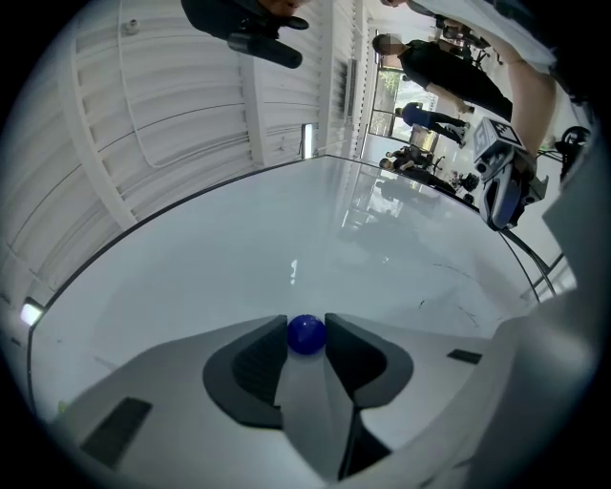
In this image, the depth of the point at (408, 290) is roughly 137 mm.
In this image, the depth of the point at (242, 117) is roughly 1260 mm.
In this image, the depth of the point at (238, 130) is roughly 1304 mm.
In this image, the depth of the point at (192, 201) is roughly 266 mm.
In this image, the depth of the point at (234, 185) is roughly 334 mm.
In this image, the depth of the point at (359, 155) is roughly 5319 mm.
